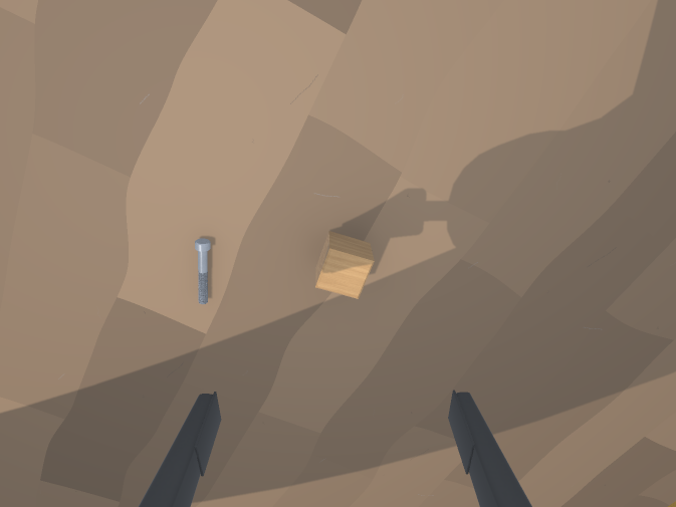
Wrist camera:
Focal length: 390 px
10 cm — is the spot at x=674, y=388 closer than that to the camera? (Y/N)
=> N.
Is the cube at x=344, y=265 more than 50 cm from where the picture was taken? (Y/N)
=> N.
How far back from the lens is the bolt at x=203, y=268? [cm] Round it.
=> 21 cm.
